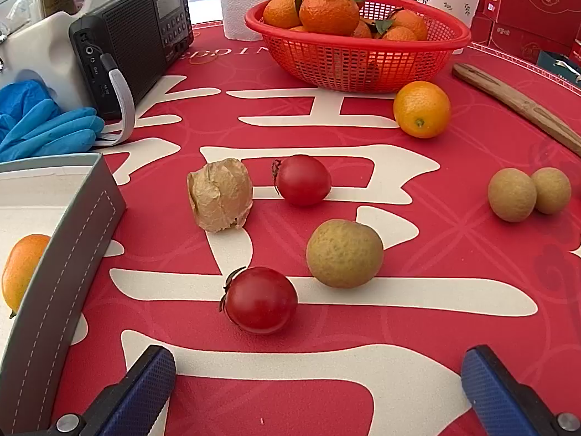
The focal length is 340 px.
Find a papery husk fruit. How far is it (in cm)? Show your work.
Location: (218, 195)
Edges: (214, 161), (229, 229)
Span in pixels = √((229 - 214)² + (229 - 161)²) = 70 px
Physical span ≈ 2.9 cm
Distance = focal length × physical span / span in pixels = 340 × 2.9 / 70 = 14.1 cm
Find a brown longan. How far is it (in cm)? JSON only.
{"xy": [345, 253], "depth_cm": 11.2}
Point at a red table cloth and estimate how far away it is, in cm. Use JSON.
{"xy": [325, 429], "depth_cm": 9.9}
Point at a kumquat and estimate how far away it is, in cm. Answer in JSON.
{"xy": [421, 109], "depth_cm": 16.3}
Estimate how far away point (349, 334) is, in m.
0.12
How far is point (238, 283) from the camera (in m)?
0.11
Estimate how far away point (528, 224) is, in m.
0.15
